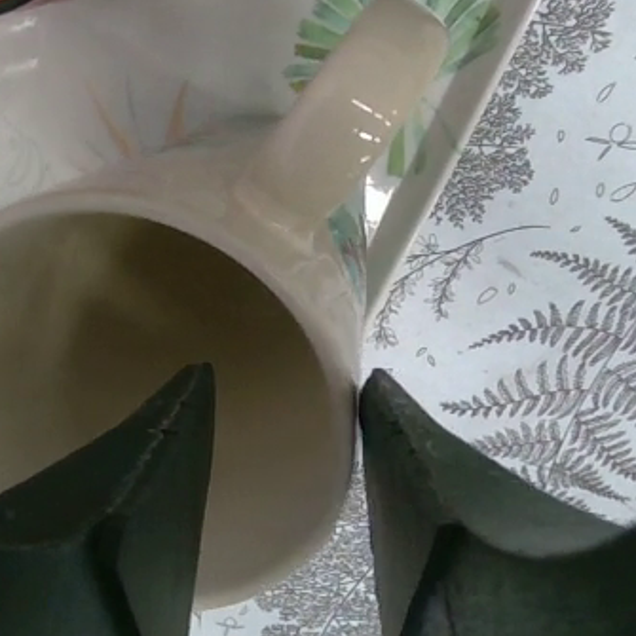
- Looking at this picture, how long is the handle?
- Around 0.045 metres long.
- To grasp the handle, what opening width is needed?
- 0.017 metres wide.
